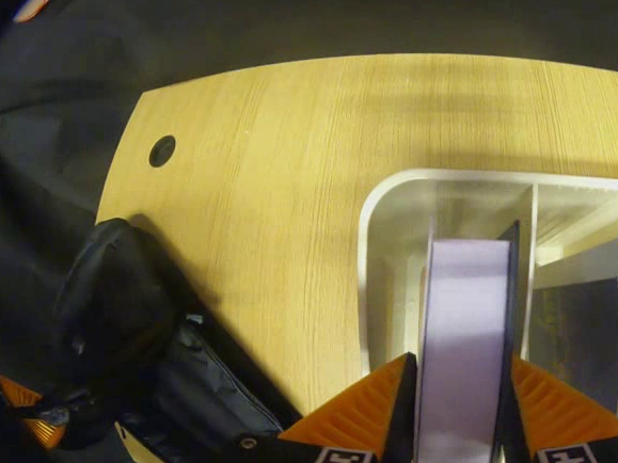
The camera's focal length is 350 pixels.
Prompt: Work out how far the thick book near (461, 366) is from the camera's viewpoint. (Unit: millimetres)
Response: 116 millimetres

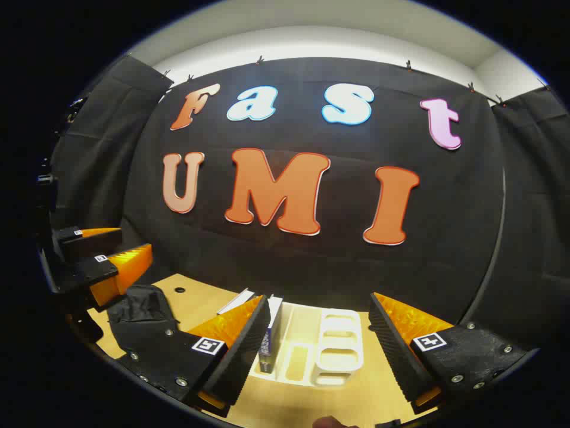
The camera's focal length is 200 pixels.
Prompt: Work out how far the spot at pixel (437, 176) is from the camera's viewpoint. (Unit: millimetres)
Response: 582 millimetres

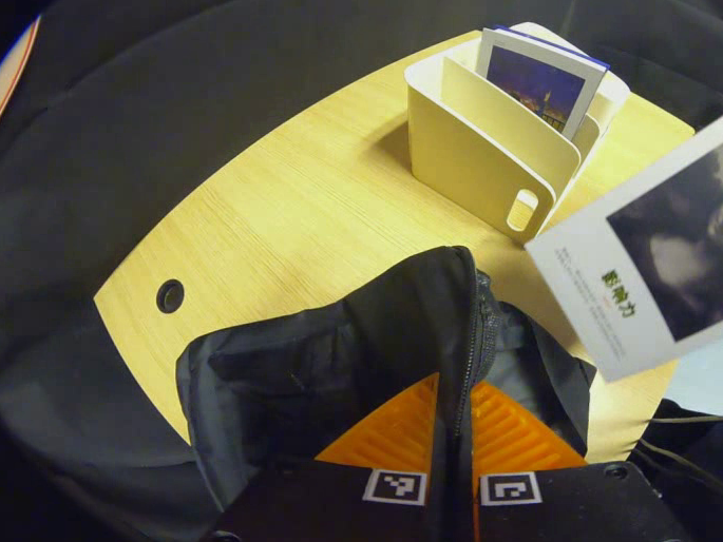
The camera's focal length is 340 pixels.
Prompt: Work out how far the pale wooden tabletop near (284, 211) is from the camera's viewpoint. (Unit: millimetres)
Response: 508 millimetres

